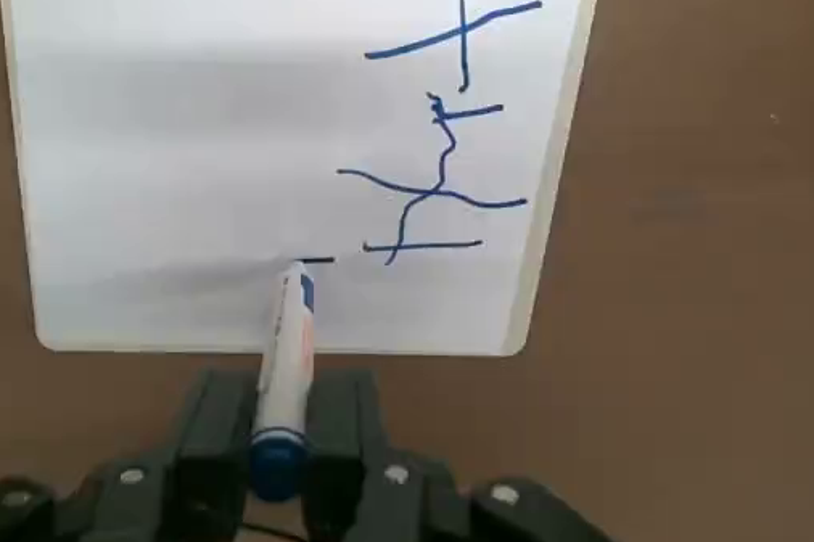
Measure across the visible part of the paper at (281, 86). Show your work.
Physical size: about 22.1 cm
Endpoints: (10, 86), (578, 86)
Apparent size = 578 - 10 = 568 px
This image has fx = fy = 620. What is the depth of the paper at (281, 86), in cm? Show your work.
Depth = focal length * physical size / apparent size = 620 * 22.1 / 568 = 24.1 cm
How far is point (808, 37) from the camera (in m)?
0.250
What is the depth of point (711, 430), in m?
0.323
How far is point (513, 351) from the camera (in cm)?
29.4
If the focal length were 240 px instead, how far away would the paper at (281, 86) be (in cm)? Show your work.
Depth = focal length * physical size / apparent size = 240 * 22.1 / 568 = 9.3 cm
